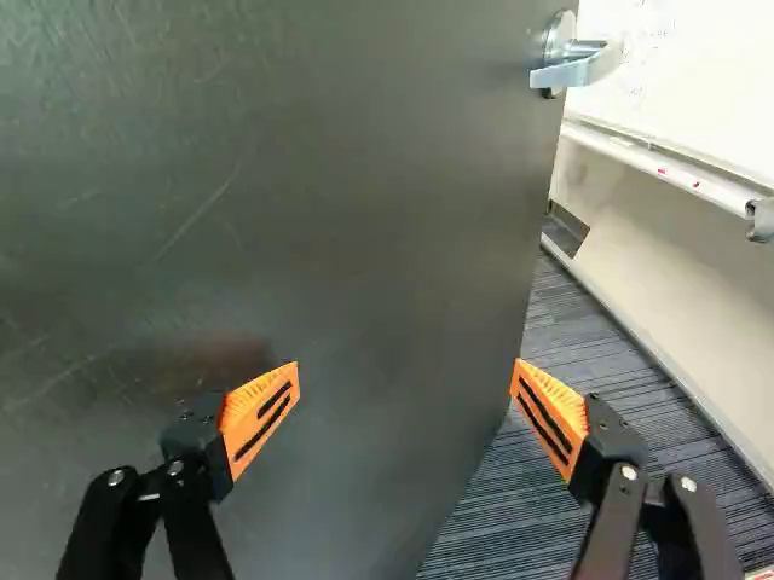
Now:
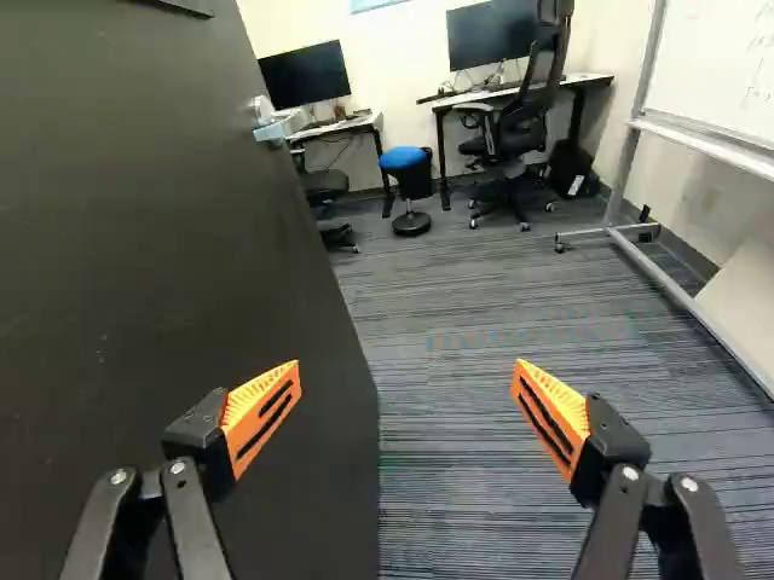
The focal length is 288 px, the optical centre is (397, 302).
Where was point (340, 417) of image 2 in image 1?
hidden
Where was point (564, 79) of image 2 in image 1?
hidden
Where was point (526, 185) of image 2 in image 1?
hidden
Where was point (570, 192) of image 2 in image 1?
hidden
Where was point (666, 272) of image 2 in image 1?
[556, 238]
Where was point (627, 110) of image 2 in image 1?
hidden
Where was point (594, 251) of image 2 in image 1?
hidden
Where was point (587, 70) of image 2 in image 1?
hidden
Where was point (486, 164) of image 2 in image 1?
hidden
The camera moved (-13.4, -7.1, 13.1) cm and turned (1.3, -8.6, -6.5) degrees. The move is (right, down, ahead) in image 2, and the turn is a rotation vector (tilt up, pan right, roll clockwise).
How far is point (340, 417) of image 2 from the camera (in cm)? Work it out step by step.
In image 1: hidden, so can't triangulate
Depth by eye ≈ 63.8 cm
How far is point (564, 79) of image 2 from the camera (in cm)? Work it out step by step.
In image 1: hidden, so can't triangulate
Depth by eye ≈ 207.1 cm
